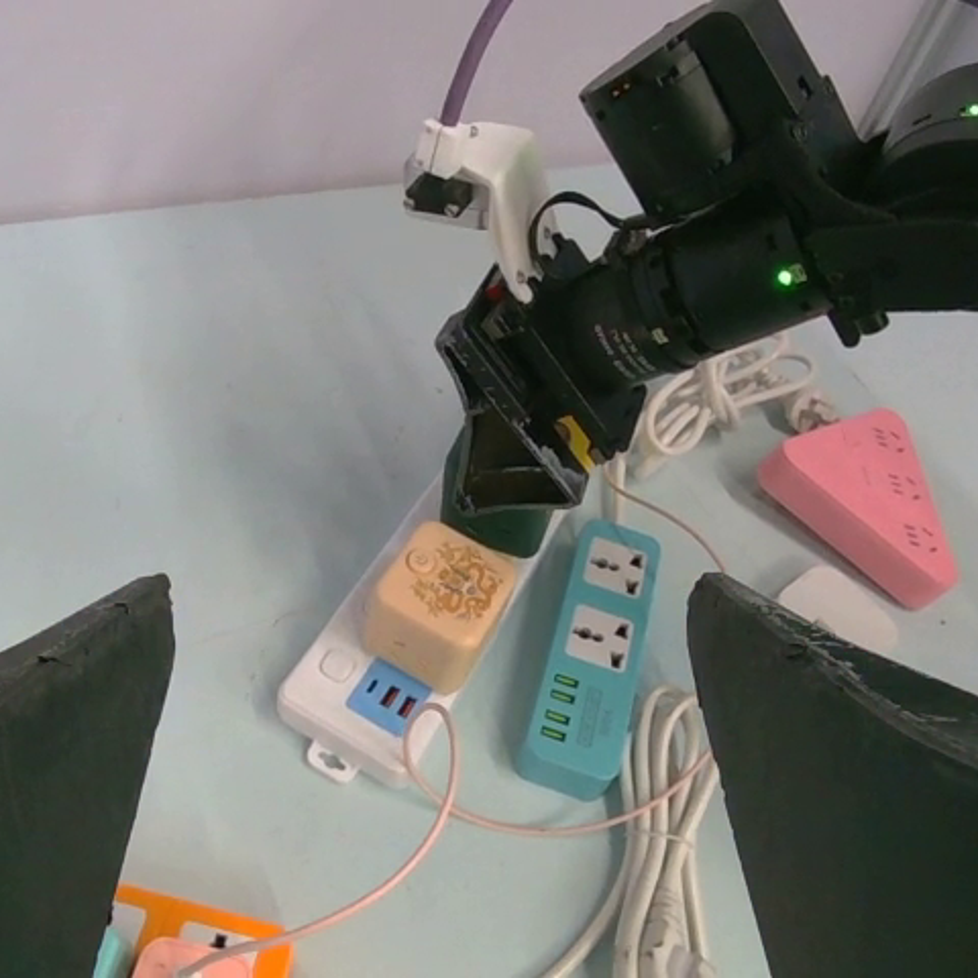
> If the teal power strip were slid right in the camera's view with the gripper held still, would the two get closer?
no
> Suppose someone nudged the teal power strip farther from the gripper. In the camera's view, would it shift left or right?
right
